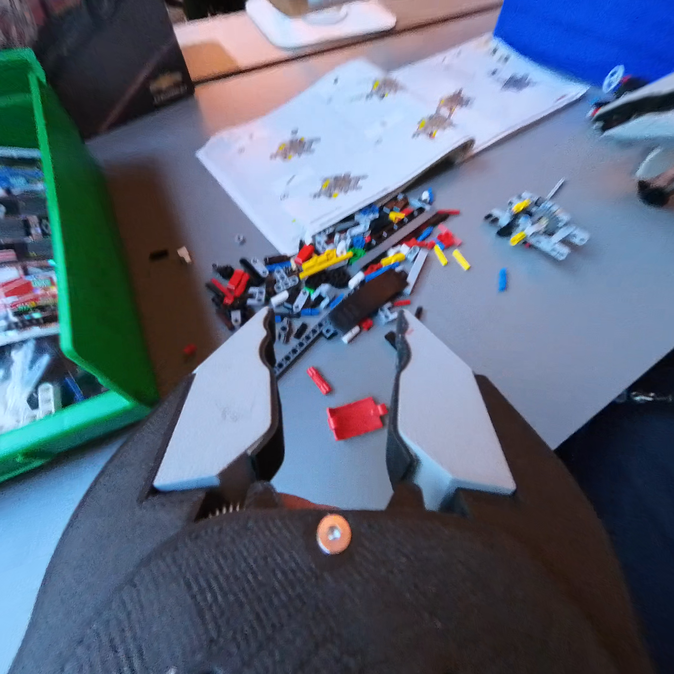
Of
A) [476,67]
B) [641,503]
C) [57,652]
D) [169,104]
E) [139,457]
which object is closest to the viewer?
[57,652]

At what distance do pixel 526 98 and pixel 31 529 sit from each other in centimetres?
69.5

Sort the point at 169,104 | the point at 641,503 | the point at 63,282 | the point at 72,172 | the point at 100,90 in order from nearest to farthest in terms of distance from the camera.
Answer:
the point at 63,282 → the point at 72,172 → the point at 641,503 → the point at 100,90 → the point at 169,104

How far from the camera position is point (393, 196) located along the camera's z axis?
314 millimetres

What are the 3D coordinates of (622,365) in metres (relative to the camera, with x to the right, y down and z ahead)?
(0.249, 0.025, 0.246)

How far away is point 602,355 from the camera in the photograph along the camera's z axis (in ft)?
0.818

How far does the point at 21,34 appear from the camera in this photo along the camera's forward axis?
25.8 centimetres

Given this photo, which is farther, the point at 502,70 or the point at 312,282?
the point at 502,70

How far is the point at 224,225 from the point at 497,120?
15.06 inches

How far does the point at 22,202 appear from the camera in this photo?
0.751 feet

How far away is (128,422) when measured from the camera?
18.4 cm

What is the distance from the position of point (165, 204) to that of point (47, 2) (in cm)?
18.8

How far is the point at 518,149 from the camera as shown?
1.187 ft

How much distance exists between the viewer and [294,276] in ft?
0.863

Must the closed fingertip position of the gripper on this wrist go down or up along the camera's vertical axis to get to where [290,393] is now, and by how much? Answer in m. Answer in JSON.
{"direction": "down", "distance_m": 0.060}

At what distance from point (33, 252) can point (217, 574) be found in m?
0.288

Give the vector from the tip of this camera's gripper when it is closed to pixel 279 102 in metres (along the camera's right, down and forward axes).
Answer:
(-0.077, -0.300, 0.228)

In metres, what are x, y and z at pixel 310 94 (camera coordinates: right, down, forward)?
(-0.033, -0.309, 0.360)

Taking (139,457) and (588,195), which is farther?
(588,195)

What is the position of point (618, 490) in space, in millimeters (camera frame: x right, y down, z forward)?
(246, 134, 247)

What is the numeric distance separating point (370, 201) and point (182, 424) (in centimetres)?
28.6

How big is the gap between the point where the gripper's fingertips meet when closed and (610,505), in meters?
0.307

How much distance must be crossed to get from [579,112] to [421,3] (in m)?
0.377

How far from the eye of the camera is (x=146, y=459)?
6.6cm

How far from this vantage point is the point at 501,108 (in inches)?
15.31

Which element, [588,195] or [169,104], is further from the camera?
[169,104]

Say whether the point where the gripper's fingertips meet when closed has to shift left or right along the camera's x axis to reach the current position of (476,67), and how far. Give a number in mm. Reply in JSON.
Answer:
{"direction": "right", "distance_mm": 213}
